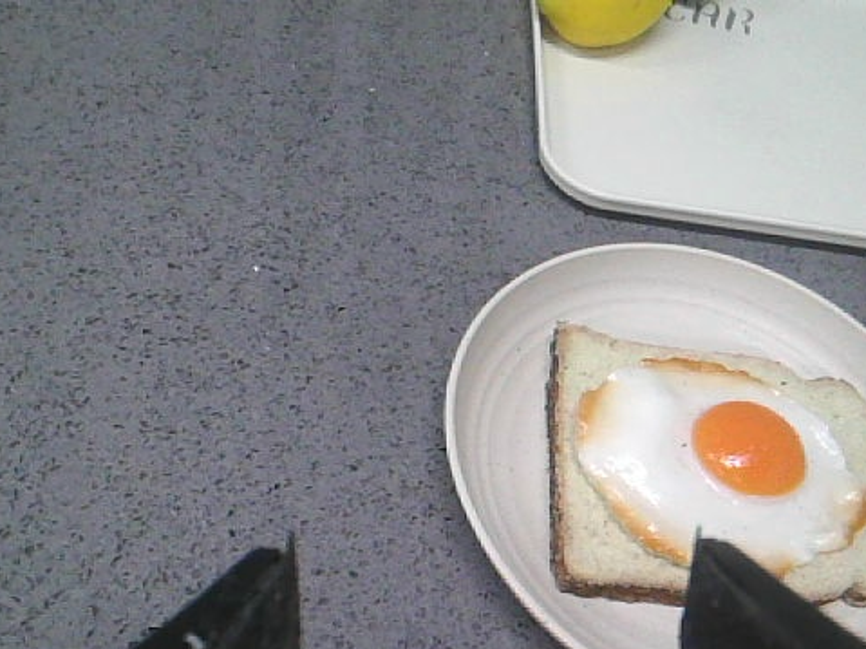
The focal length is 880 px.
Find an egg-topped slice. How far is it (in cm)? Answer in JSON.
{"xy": [689, 447], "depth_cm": 31.4}
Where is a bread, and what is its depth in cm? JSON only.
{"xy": [597, 559], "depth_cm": 29.0}
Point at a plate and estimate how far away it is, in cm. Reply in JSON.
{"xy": [657, 293], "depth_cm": 37.8}
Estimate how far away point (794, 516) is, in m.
0.308
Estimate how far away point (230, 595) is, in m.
0.095
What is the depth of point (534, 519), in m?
0.309
